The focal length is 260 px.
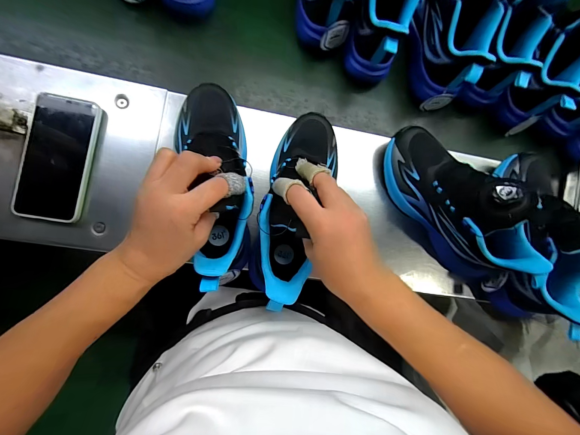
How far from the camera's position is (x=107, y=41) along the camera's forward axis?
39.2cm

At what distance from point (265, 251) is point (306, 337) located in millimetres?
99

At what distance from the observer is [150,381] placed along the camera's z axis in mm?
290

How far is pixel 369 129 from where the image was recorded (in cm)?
44.1

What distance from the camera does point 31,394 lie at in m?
0.192

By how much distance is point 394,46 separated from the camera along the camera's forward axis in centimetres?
34.8

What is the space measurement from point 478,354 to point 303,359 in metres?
0.150

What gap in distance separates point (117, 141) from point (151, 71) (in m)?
0.125

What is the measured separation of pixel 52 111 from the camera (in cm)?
33.7

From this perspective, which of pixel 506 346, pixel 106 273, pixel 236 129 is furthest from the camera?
pixel 506 346

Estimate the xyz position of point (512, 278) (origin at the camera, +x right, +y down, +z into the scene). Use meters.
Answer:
(0.320, 0.088, 0.381)

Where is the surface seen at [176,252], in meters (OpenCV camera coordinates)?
(-0.099, 0.030, 0.231)

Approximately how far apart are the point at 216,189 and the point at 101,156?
234mm

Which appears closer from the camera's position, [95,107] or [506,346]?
[95,107]

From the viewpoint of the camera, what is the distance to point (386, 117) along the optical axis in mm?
459

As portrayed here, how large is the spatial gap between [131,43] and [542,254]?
25.24 inches

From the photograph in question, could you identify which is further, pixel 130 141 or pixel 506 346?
pixel 506 346

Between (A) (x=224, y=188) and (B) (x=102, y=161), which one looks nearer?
(A) (x=224, y=188)

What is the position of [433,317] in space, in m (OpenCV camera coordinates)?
(0.126, 0.088, 0.232)

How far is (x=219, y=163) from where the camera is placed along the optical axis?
0.268 meters

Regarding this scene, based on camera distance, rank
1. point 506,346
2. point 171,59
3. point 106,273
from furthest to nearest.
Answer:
point 506,346 > point 171,59 > point 106,273

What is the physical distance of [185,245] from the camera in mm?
232

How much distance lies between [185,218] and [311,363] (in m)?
0.166
